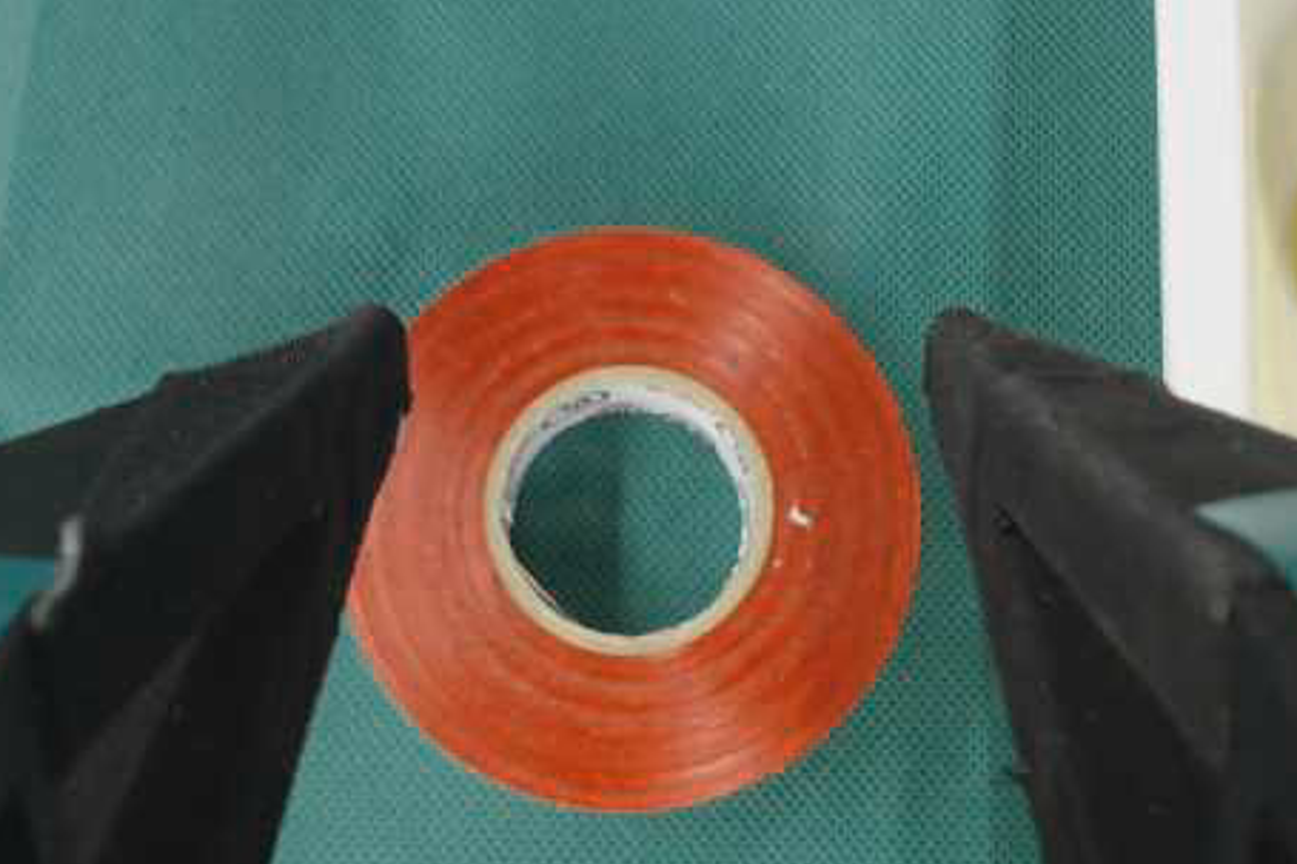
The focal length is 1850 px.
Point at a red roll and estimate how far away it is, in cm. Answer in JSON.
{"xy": [645, 320], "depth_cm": 24.1}
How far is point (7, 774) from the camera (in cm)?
8.5
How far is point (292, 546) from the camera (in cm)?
13.2
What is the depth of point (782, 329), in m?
0.241
